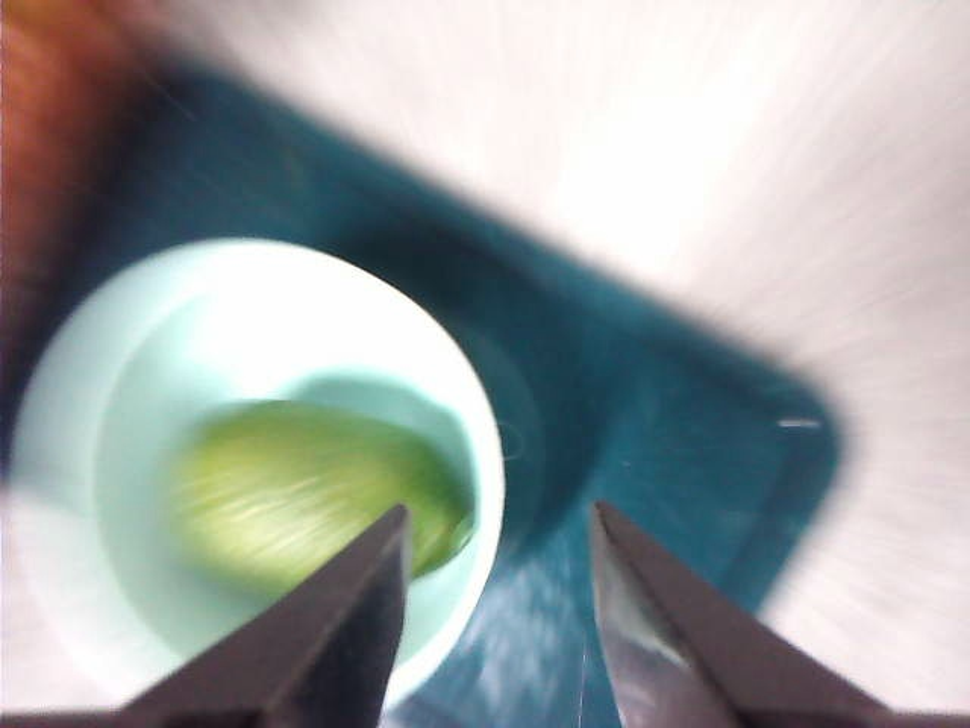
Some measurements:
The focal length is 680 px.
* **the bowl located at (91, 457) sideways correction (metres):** left 0.110
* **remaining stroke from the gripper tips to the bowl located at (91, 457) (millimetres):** 60
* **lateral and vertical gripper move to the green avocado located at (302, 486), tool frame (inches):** left 2.0 and down 0.8
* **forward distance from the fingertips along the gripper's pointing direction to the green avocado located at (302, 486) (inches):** 1.8
